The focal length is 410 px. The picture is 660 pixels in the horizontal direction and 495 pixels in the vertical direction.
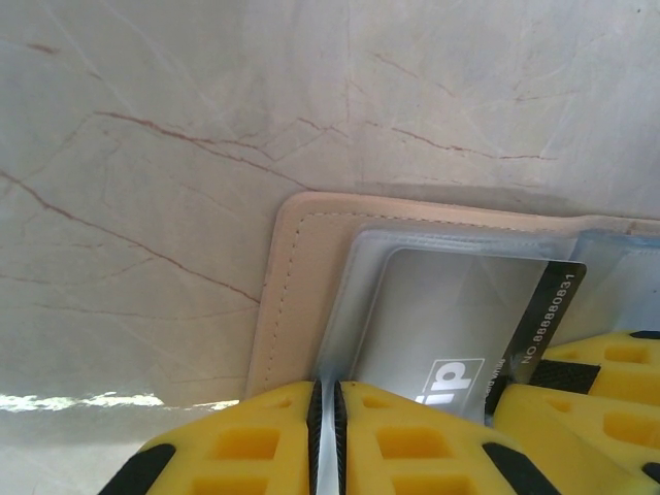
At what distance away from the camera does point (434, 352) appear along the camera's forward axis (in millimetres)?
94

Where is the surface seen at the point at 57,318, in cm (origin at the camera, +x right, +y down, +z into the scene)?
(-4.3, 1.1, 6.5)

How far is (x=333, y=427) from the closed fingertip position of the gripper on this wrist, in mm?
7

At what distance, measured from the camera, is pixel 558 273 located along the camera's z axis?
95 mm

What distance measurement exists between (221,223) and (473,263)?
53 mm

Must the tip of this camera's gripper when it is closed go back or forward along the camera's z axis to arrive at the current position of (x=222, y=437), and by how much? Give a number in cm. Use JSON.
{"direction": "back", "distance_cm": 2.5}

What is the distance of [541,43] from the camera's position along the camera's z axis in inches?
2.93

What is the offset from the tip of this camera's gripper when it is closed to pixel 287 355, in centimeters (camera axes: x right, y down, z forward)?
(-0.8, -1.3, -0.9)

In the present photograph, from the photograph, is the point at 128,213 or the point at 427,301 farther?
the point at 427,301

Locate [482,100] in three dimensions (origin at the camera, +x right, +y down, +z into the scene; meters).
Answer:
(0.030, -0.028, 0.076)

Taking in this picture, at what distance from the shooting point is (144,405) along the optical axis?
8.0cm

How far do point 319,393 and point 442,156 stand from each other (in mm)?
54

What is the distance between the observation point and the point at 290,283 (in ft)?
0.253

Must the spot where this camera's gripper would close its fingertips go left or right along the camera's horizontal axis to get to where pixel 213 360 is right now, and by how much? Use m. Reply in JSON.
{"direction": "left", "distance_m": 0.023}

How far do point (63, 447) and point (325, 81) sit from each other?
0.084 m

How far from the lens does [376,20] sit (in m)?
0.061

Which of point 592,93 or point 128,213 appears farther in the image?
point 592,93

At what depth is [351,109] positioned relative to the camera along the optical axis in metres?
0.067

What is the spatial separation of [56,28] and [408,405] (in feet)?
0.255

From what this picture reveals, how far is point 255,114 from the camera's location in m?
0.062

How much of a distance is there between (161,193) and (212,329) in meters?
0.029

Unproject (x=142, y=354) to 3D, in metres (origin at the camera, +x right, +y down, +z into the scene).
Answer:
(-0.034, 0.020, 0.075)

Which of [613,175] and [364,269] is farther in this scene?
[613,175]

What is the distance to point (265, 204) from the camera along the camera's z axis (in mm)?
69
